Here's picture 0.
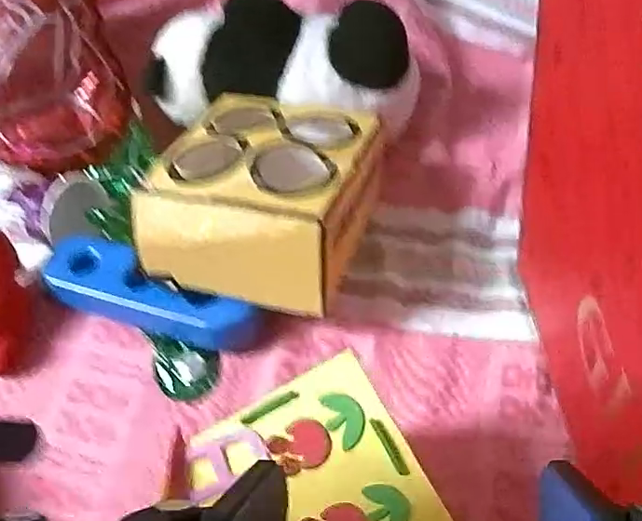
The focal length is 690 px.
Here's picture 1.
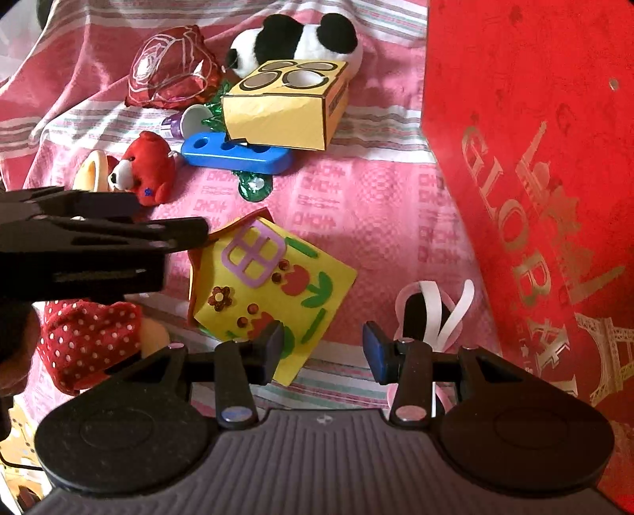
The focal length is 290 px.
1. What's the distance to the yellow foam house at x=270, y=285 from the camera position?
The distance from the camera to the yellow foam house at x=270, y=285 comes out to 6.4 in.
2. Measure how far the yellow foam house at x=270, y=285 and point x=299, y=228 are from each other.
The yellow foam house at x=270, y=285 and point x=299, y=228 are 4.3 in apart.
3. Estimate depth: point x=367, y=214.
Measured from the camera, point x=367, y=214 is 10.2 in away.
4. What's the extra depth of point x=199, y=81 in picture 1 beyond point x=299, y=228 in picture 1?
Seen from the camera, point x=199, y=81 in picture 1 lies further off than point x=299, y=228 in picture 1 by about 1.6 in.
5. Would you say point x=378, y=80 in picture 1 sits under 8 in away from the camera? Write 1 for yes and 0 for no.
0
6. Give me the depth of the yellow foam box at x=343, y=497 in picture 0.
The yellow foam box at x=343, y=497 in picture 0 sits 8.9 in from the camera.
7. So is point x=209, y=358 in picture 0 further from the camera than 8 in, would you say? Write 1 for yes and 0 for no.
1
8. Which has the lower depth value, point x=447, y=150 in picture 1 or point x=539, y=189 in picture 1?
Out of point x=447, y=150 in picture 1 and point x=539, y=189 in picture 1, closest to the camera is point x=539, y=189 in picture 1.
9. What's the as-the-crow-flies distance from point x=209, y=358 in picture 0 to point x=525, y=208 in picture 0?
The estimated distance from point x=525, y=208 in picture 0 to point x=209, y=358 in picture 0 is 6.9 in.
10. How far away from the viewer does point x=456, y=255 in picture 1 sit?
Measured from the camera, point x=456, y=255 in picture 1 is 9.1 in away.
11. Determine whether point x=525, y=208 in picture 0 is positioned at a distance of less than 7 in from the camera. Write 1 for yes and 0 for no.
0
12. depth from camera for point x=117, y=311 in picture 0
The z-distance from the camera to point x=117, y=311 in picture 0 is 14.4 in.
